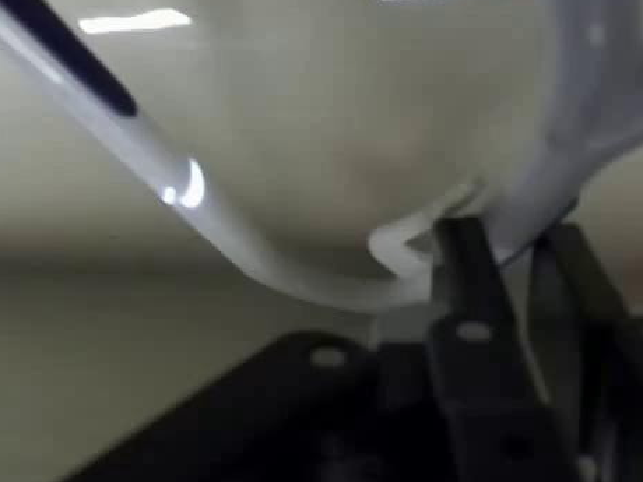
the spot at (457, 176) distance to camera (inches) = 8.1
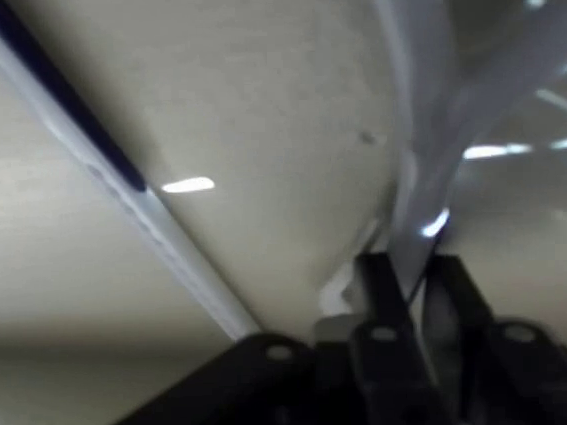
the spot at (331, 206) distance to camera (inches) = 6.6
